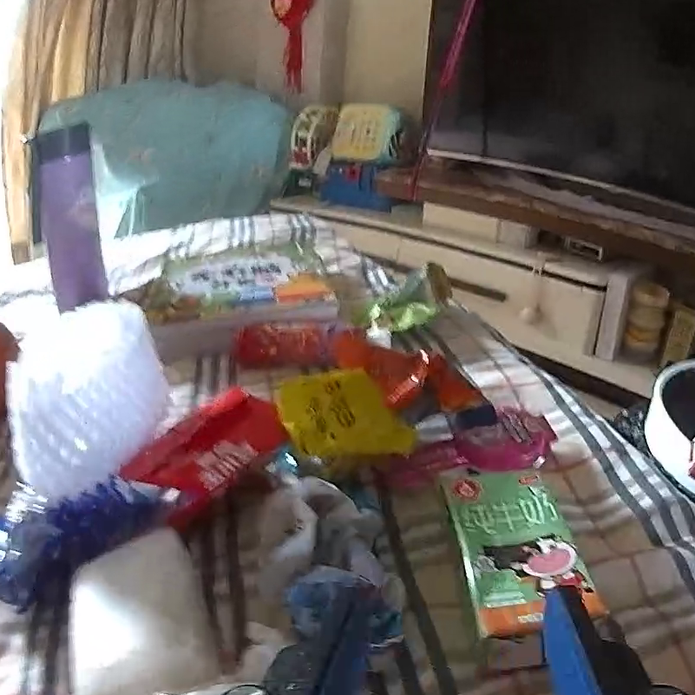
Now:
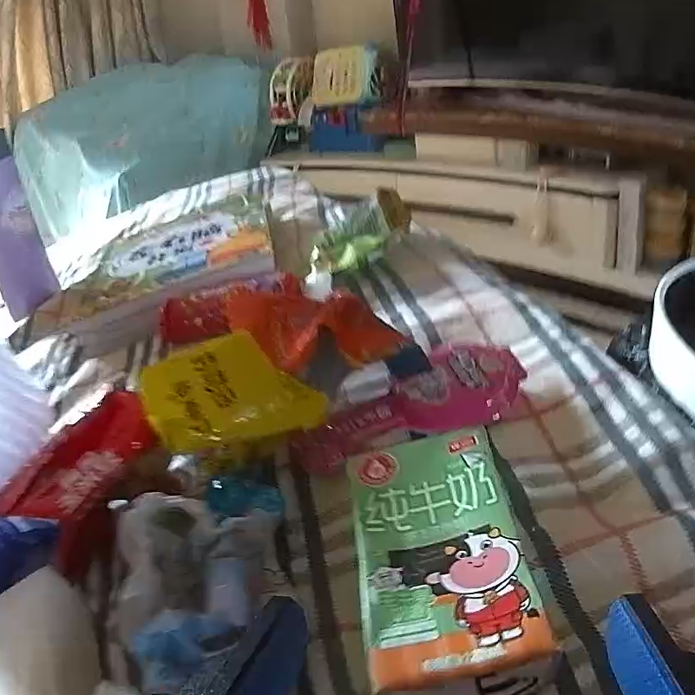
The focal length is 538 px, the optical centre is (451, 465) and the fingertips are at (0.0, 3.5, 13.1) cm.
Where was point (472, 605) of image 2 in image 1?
[546, 584]
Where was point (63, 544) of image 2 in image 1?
[186, 514]
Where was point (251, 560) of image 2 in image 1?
[374, 543]
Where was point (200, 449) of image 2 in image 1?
[327, 455]
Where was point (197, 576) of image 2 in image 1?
[328, 550]
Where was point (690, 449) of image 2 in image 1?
[677, 504]
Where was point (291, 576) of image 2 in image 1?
[384, 565]
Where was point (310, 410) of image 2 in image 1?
[404, 441]
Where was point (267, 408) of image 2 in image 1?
[377, 433]
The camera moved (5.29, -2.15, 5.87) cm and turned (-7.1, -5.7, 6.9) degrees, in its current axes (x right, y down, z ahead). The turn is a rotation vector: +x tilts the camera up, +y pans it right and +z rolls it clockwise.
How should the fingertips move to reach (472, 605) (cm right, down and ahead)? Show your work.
In image 1: (546, 584)
Lens distortion: small
Corrected for the turn = (546, 584) rotated by (7.1, 5.7, -6.9) degrees = (610, 502)
Parallax in x = 610 − 472 = 138 px
Pixels from centre = 610 − 451 = 159 px
Depth = (focal length × move right − pixels from centre × move ahead) ÷ parallax = (538 × 5.29 − 159 × 5.87) ÷ 138 = (2846.02 − 933.33) ÷ 138 = 1912.69 ÷ 138 = 13.9 cm
Right of the camera = (x − centre x) × depth ÷ focal length = (472 − 451) × 13.9 ÷ 538 = 0.5 cm
Down from the camera = (y − centre y) × depth ÷ focal length = (605 − 465) × 13.9 ÷ 538 = 3.6 cm
From the fingertips = (right, down, depth) − fingertips = (0.5, 3.6, 13.9) − (0.0, 3.5, 13.1) = (0.5, 0.1, 0.8) cm
Would closing now pinch that exact spot? maybe
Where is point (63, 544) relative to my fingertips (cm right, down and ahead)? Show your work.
In image 1: (186, 514)
Lens distortion: too large to triangulate
Estimated depth ≈ 16.1 cm
Right of the camera ≈ -14.5 cm
Down from the camera ≈ 3.0 cm
From the fingertips = (right, down, depth) − fingertips = (-14.5, 3.0, 16.1) − (0.0, 3.5, 13.1) = (-14.5, -0.5, 3.0) cm
Would closing now pinch that exact spot? no
